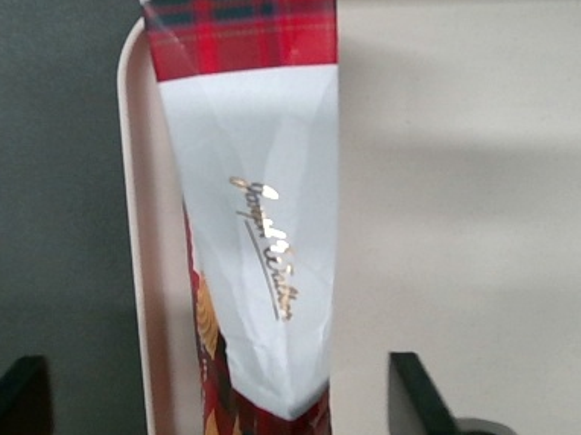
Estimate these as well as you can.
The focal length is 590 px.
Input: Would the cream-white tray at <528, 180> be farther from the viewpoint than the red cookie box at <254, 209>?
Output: Yep
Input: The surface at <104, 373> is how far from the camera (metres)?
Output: The surface at <104, 373> sits about 0.244m away.
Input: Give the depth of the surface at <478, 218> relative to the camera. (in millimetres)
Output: Its depth is about 245mm.
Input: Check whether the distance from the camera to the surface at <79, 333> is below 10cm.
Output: Nope
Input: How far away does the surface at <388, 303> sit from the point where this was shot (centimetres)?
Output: The surface at <388, 303> sits about 24.8cm away.
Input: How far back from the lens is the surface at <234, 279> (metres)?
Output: The depth is 0.119m.
